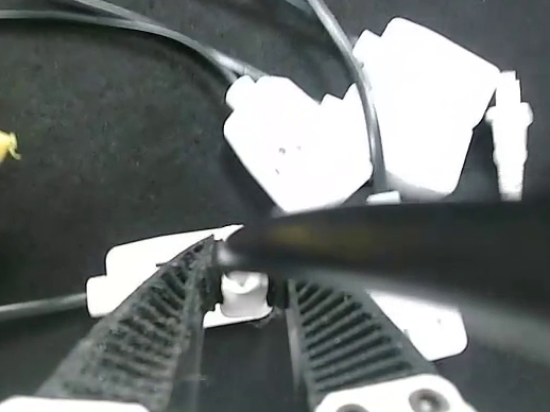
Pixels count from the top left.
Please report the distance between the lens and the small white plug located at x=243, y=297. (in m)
approx. 0.124 metres
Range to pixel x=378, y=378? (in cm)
approx. 8.5 centimetres
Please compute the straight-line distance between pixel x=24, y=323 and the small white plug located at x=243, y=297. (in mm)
approx. 84 millimetres
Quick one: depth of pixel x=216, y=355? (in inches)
approx. 6.5 inches
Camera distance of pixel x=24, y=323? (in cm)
approx. 16.1 centimetres
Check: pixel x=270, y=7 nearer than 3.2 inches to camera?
no
